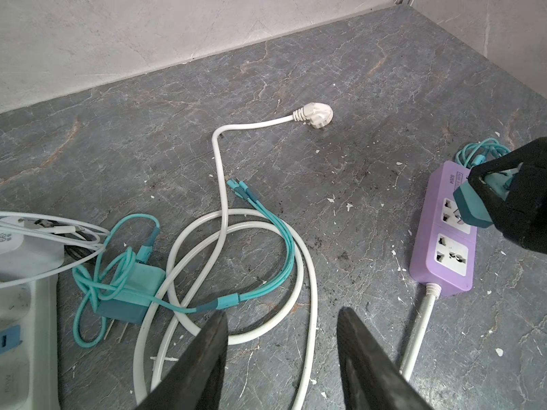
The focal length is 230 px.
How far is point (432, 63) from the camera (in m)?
0.474
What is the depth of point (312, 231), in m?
0.279
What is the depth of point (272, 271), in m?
0.253
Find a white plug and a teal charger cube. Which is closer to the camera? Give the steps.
White plug: at (316, 113), depth ≈ 32.5 cm
Teal charger cube: at (127, 308), depth ≈ 20.1 cm
Compare the depths: 20.1 < 32.5
Closer: teal charger cube
